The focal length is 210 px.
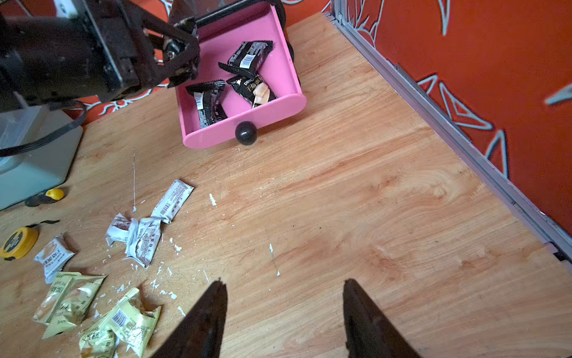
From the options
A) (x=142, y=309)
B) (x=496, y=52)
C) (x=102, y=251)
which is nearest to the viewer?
(x=496, y=52)

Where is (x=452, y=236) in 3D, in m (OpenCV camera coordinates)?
(0.202, 0.064, 0.254)

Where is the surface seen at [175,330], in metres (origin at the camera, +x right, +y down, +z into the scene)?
(-0.036, 0.046, 0.068)

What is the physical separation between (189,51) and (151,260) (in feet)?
0.998

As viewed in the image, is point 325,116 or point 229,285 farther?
point 325,116

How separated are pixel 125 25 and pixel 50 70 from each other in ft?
0.247

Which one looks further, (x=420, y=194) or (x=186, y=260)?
(x=186, y=260)

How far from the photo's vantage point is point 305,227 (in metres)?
0.304

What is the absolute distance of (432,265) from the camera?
0.246 m

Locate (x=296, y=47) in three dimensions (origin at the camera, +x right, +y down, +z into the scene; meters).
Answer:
(0.026, -0.313, 0.522)

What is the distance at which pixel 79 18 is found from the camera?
18.5 centimetres

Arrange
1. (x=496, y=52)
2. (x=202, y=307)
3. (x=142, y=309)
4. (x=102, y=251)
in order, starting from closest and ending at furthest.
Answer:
(x=202, y=307) < (x=496, y=52) < (x=142, y=309) < (x=102, y=251)

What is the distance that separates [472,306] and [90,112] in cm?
92.8

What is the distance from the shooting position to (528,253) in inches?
9.05

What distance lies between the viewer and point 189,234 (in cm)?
34.8

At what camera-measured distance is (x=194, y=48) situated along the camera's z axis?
0.845 feet

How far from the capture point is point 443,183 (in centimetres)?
28.4

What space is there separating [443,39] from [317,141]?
244mm

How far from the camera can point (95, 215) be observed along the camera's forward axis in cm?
42.4

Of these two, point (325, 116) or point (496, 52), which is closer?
point (496, 52)

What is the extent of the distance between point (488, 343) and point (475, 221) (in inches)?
4.61

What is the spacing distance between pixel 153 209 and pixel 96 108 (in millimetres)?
457

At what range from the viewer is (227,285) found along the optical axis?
293mm
